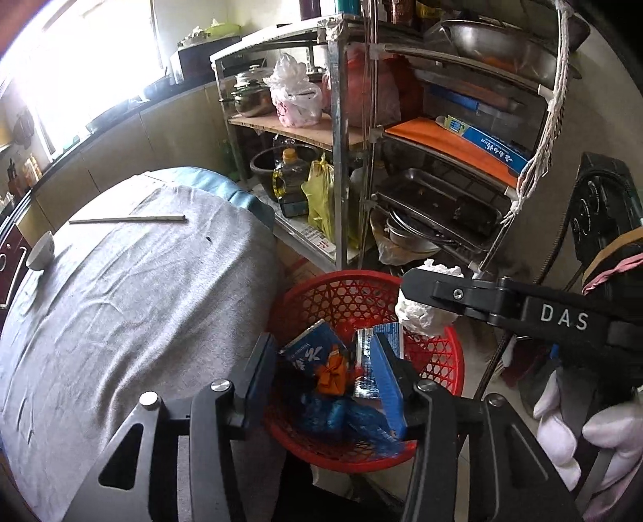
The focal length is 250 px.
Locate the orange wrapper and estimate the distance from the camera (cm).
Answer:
(334, 372), 24.9 cm

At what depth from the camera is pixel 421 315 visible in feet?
0.448

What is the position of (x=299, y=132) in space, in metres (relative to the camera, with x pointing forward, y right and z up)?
(0.558, -0.054, 0.371)

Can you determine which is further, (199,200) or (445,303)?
(199,200)

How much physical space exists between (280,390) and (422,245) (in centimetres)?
48.9

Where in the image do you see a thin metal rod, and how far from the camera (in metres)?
(129, 219), 0.360 metres

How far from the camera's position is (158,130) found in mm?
1016

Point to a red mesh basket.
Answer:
[362,289]

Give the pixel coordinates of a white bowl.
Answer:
[40, 251]

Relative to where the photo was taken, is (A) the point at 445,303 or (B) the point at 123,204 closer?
(A) the point at 445,303

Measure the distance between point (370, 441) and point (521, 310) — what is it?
0.208m

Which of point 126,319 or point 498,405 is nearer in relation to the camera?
point 498,405

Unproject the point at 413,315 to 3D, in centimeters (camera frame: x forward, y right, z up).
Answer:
(13.8, 5.5, -2.3)

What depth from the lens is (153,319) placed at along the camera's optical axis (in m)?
0.228

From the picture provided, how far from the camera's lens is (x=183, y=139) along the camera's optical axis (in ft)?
3.791

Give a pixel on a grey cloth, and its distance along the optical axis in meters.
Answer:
[121, 301], 0.244 meters

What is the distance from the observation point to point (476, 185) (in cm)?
61.6

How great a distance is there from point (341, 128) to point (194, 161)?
127.6 cm

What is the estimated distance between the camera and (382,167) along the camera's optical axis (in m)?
0.751

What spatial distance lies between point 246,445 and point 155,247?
29.3 centimetres

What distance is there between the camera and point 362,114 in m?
0.412

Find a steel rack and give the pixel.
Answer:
[342,161]

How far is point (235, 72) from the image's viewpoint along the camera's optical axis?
1082mm
